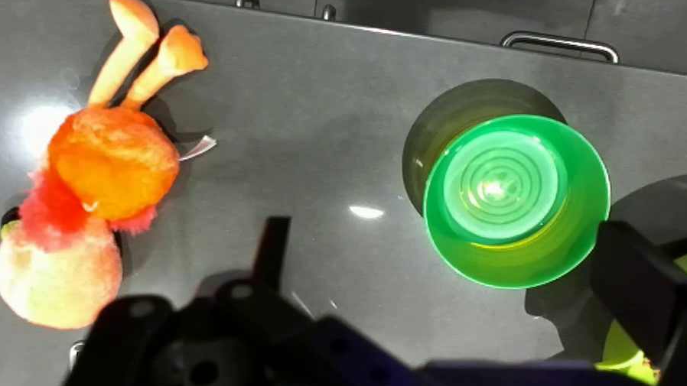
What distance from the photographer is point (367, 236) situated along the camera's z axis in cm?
43.5

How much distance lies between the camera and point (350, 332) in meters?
0.095

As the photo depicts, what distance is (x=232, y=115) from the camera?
41.5cm

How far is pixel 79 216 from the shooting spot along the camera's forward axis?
0.364 meters

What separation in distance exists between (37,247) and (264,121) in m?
0.175

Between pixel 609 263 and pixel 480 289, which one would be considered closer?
pixel 609 263

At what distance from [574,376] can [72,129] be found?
346mm

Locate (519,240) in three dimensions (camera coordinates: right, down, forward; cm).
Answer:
(13.1, 3.5, 42.0)

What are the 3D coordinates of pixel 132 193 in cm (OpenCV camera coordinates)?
(-13.5, 0.0, 36.0)

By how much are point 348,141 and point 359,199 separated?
4.6cm

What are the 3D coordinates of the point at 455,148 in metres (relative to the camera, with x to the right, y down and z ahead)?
(0.078, -0.031, 0.390)

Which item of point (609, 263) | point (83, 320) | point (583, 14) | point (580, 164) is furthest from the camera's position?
point (583, 14)

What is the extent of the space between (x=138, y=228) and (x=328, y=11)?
1.018m

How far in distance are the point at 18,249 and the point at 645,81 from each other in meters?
0.447

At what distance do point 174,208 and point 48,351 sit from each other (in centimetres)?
17.7

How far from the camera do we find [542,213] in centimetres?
41.5

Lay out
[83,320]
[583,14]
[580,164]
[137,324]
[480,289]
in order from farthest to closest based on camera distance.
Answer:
[583,14] → [480,289] → [83,320] → [580,164] → [137,324]

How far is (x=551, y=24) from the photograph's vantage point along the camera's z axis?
4.299ft

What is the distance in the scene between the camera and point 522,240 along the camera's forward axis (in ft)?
1.376

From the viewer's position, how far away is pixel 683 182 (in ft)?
1.339

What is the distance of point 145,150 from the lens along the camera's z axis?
0.358 m

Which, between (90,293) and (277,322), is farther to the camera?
(90,293)

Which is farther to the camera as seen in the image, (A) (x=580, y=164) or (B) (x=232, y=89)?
(B) (x=232, y=89)
